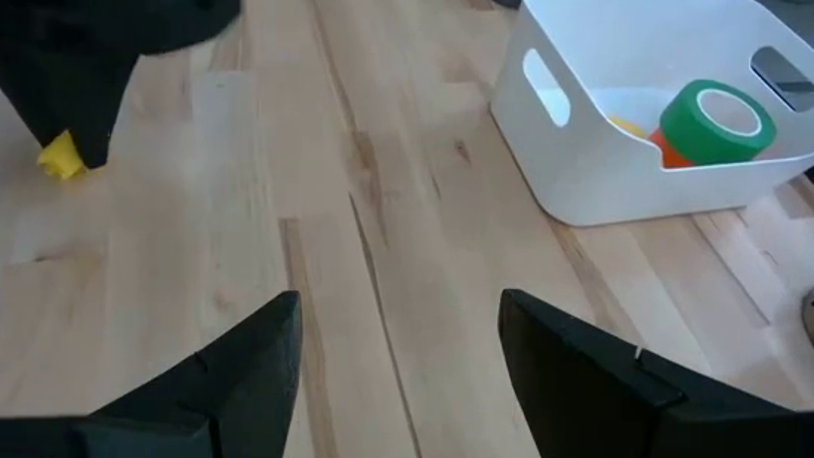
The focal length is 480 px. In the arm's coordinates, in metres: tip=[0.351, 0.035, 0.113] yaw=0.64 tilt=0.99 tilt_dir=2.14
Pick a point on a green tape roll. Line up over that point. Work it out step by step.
Green tape roll: pixel (717, 125)
Going straight down, the gripper lands at: (361, 447)
Offset right in the picture ≈ 0.217 m
Offset up in the picture ≈ 0.181 m
Picture right, in the arm's axes = (cos(yaw), sin(yaw)) = (cos(0.64), sin(0.64)) = (0.802, 0.597)
Picture up, in the arm's axes = (-sin(yaw), cos(yaw)) = (-0.597, 0.802)
Move = offset right · picture right + offset up · picture up = 0.217 · (0.802, 0.597) + 0.181 · (-0.597, 0.802) = (0.066, 0.275) m
Goal = tip + move = (0.351, 0.035) + (0.066, 0.275) = (0.417, 0.310) m
Distance to move = √(0.066² + 0.275²) = 0.283 m
Lined up before moving (within 0.02 m)? 0.283 ≥ 0.02, so no
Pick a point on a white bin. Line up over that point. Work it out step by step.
White bin: pixel (625, 43)
Going straight down, the gripper lands at: (361, 447)
Offset right in the picture ≈ 0.192 m
Offset up in the picture ≈ 0.275 m
Picture right, in the arm's axes = (cos(yaw), sin(yaw)) = (cos(0.64), sin(0.64)) = (0.802, 0.597)
Picture up, in the arm's axes = (-sin(yaw), cos(yaw)) = (-0.597, 0.802)
Move = offset right · picture right + offset up · picture up = 0.192 · (0.802, 0.597) + 0.275 · (-0.597, 0.802) = (-0.010, 0.335) m
Goal = tip + move = (0.351, 0.035) + (-0.010, 0.335) = (0.341, 0.370) m
Distance to move = √((-0.010)² + 0.335²) = 0.335 m
Lined up before moving (within 0.02 m)? 0.335 ≥ 0.02, so no
